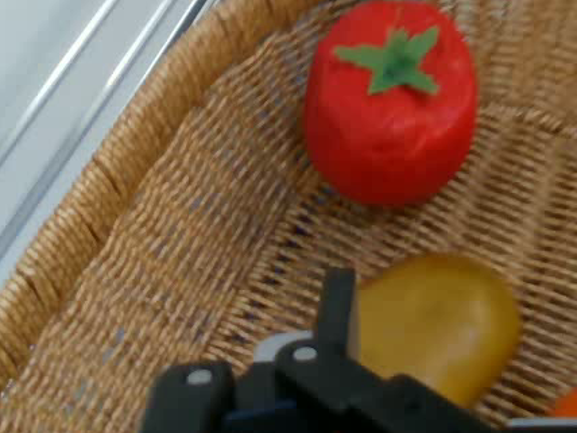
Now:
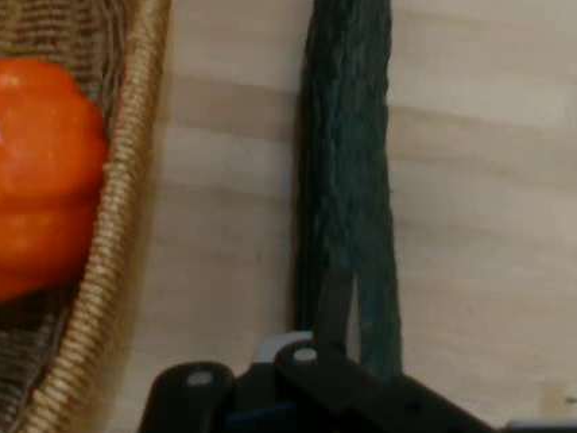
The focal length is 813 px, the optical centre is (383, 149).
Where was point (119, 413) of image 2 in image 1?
out of view
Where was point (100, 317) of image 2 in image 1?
out of view
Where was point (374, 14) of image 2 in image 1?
out of view
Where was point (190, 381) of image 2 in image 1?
on the gripper
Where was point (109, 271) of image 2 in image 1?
out of view
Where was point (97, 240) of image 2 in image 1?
out of view
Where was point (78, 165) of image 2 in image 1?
out of view
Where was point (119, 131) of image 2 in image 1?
out of view
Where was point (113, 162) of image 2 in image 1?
out of view
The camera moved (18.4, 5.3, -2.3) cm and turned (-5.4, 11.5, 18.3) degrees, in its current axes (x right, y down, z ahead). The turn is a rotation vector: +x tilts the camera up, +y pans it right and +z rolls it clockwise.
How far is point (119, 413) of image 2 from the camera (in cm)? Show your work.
Match in image 1: out of view, so can't triangulate
Depth ≈ 29.4 cm
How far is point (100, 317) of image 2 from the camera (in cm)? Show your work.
Match in image 1: out of view, so can't triangulate
Depth ≈ 23.2 cm
